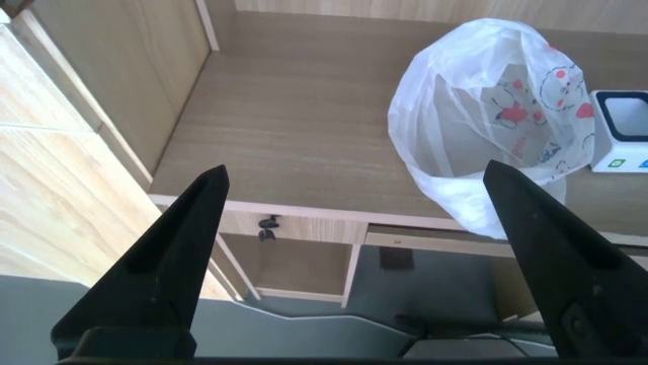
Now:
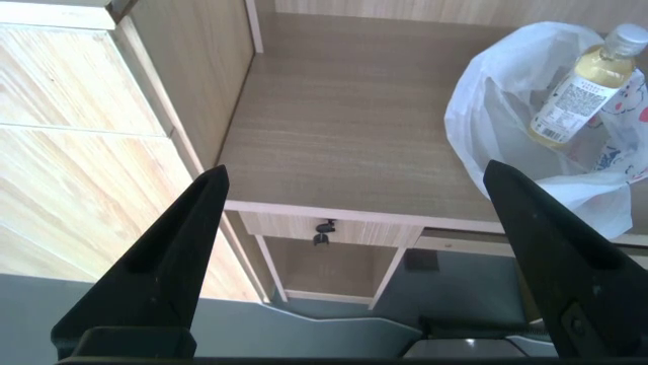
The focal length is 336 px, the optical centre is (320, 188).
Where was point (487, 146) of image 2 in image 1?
[432, 142]
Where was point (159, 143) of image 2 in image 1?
[89, 138]
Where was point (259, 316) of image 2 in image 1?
[235, 315]
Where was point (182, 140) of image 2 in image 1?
[114, 136]
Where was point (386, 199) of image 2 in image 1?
[325, 194]
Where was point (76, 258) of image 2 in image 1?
[41, 256]
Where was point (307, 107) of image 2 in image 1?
[257, 104]
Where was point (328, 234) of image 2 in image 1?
[273, 230]
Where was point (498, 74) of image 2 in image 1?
[447, 71]
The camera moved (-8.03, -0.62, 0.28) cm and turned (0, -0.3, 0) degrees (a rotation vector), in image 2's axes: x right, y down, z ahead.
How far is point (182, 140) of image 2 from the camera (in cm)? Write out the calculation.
In image 1: (114, 136)
Lens distortion: small
With the camera's turn undone = (114, 136) rotated by (0, 0.3, 0) degrees = (116, 136)
Disparity in x = 116 - 182 = -66 px
Pixels from centre = 116 - 320 = -204 px
Depth = (focal length * move right - pixels from centre * move ahead) / disparity = (336 * (-8.03) - (-204) * 0.28) / (-66) = (-2698.08 - (-57.12)) / (-66) = -2640.96 / (-66) = 40.0 cm
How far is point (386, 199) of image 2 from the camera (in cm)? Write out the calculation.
In image 1: (325, 194)
Lens distortion: small
With the camera's turn undone = (325, 194) rotated by (0, 0.3, 0) degrees = (327, 194)
Disparity in x = 327 - 386 = -59 px
Pixels from centre = 327 - 320 = 7 px
Depth = (focal length * move right - pixels from centre * move ahead) / disparity = (336 * (-8.03) - 7 * 0.28) / (-59) = (-2698.08 - 1.96) / (-59) = -2700.04 / (-59) = 45.8 cm
